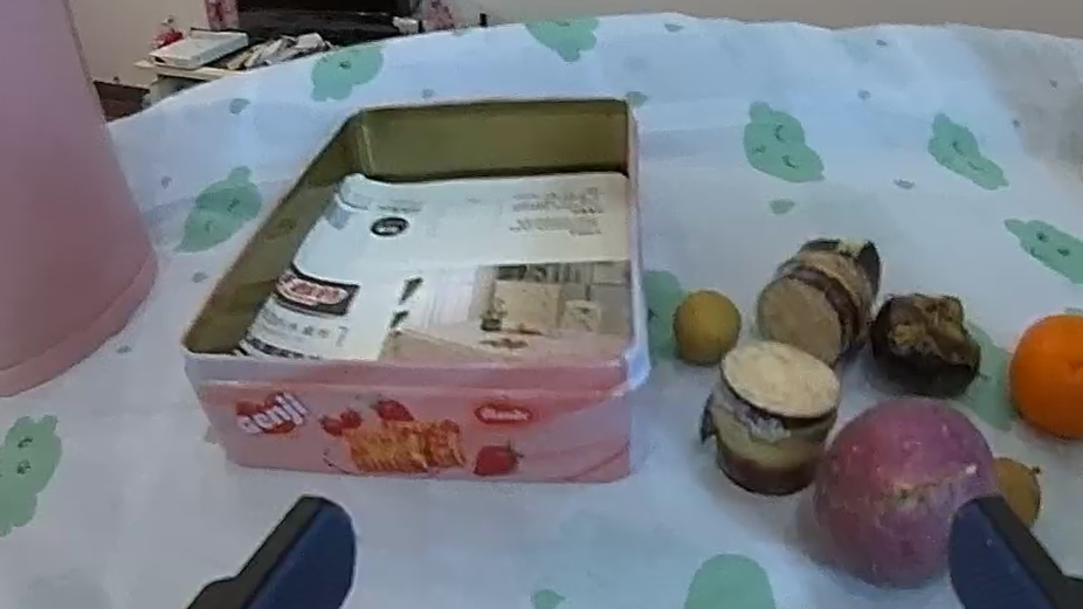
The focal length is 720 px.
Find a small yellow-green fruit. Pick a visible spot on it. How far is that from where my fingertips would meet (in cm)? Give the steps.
Where the fingertips would meet: pixel (649, 485), depth ≈ 13.1 cm
Small yellow-green fruit: pixel (704, 319), depth ≈ 25.6 cm
Forward = object depth - fingertip depth = 25.6 - 13.1 = 12.5 cm
Right of the fingertips ≈ 2.0 cm
Down from the fingertips ≈ -2.8 cm
Distance = √(forward² + right² + down²) = √(12.5² + 2.0² + (-2.8)²) = 13.0 cm
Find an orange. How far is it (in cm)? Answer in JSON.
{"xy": [1068, 378], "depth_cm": 21.5}
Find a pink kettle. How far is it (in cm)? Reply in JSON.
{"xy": [41, 235], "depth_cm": 22.8}
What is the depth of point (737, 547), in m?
0.198
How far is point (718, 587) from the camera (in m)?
0.187
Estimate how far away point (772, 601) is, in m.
0.183
